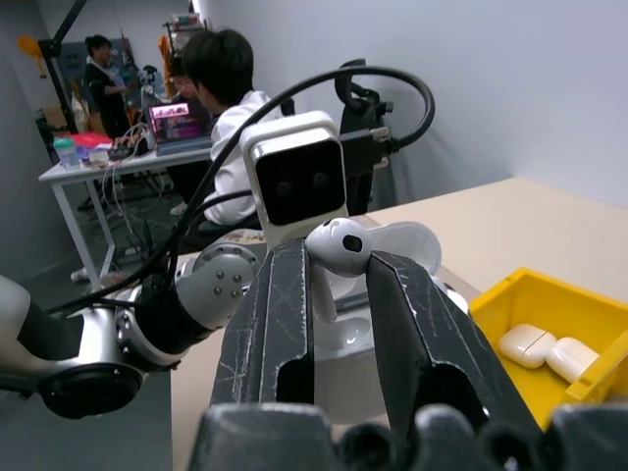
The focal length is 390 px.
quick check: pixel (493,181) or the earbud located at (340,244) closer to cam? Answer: the earbud located at (340,244)
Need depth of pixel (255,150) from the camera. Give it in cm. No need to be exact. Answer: 17 cm
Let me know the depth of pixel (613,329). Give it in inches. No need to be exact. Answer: 14 in
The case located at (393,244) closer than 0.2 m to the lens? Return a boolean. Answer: true
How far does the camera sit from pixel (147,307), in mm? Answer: 275 mm
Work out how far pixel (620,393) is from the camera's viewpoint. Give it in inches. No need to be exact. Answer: 13 in
